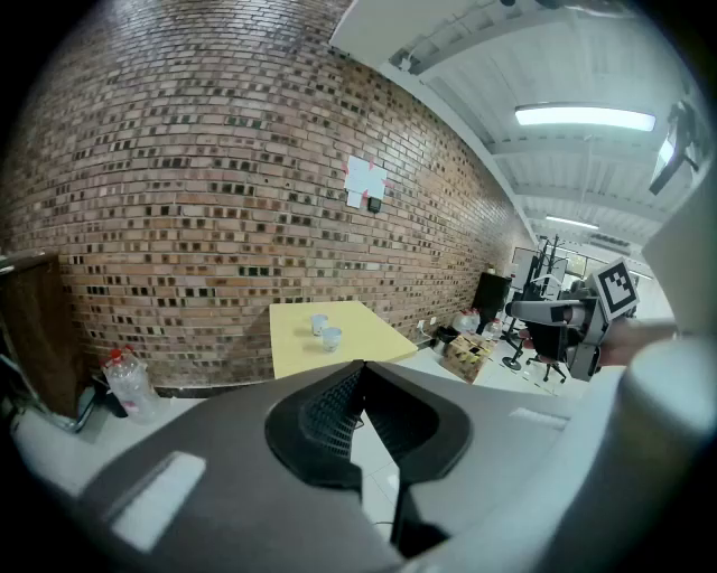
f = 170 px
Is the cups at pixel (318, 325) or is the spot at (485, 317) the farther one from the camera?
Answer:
The spot at (485, 317)
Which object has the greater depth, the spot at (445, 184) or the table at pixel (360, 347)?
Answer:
The spot at (445, 184)
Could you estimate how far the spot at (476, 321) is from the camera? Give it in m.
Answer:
2.101m
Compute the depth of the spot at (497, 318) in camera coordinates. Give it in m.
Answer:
2.042m
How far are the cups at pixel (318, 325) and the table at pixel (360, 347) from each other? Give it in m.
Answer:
0.198m
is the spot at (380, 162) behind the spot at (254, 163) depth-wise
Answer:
Yep
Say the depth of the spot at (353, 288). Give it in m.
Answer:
1.199m
